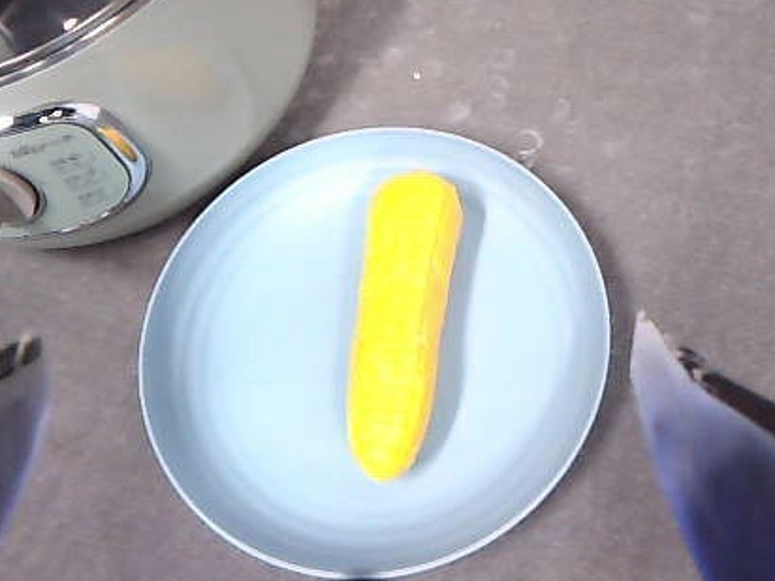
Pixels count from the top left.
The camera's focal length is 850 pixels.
range to the corn from gripper tips (mm) = 210
the plate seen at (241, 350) L-R distance from jaws (mm; use signs: + is left) = +47
remaining stroke from the jaw tips to the plate (mm) = 216
